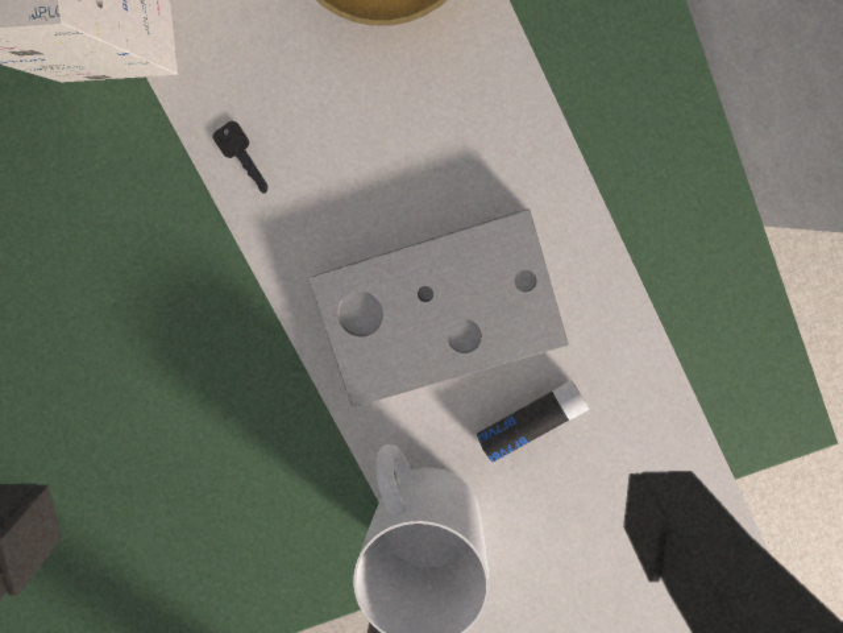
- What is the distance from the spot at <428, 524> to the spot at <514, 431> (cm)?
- 8.6 cm
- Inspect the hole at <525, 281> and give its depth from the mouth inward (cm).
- 0.5 cm
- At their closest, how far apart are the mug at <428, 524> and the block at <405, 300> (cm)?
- 2.8 cm
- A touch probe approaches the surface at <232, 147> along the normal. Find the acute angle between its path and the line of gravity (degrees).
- 1 deg
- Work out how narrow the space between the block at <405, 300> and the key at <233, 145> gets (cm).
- 6.0 cm
